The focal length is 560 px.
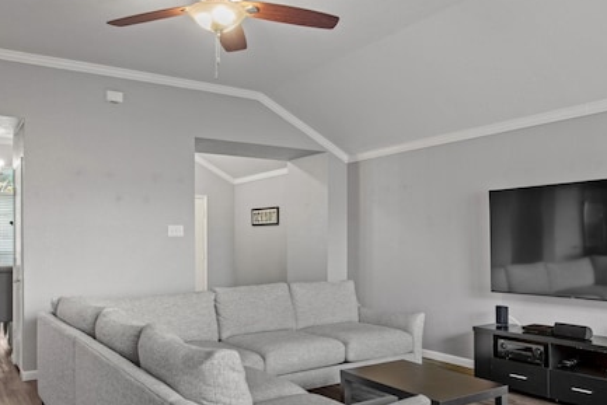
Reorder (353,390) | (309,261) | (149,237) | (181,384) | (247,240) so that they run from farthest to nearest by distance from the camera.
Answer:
(247,240) → (309,261) → (149,237) → (353,390) → (181,384)

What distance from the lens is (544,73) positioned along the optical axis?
4.04 meters

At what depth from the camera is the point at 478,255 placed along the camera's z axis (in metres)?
4.99

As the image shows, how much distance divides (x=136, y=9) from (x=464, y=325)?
12.4ft

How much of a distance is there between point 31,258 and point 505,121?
13.6ft

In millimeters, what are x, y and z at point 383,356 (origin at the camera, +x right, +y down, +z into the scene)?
(612, 1180, 4199)

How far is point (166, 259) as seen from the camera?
535cm

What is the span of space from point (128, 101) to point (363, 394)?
340 centimetres

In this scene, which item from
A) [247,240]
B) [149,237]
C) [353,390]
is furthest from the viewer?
[247,240]

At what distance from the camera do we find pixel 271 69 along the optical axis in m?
5.17

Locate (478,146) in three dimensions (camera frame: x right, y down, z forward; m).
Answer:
(1.60, -0.51, 5.06)

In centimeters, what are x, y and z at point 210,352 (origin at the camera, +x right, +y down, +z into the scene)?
(-31, 50, 186)

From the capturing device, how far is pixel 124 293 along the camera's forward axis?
201 inches

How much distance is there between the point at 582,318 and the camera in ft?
13.6

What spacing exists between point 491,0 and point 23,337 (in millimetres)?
4422

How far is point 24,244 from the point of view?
474cm

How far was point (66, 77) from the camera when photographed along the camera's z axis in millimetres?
5034

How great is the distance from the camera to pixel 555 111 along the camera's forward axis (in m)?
4.37

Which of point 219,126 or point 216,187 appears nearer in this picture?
point 219,126

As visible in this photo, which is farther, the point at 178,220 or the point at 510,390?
the point at 178,220

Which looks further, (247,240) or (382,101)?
(247,240)

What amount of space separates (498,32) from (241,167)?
214 inches

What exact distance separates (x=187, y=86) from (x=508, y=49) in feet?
9.92
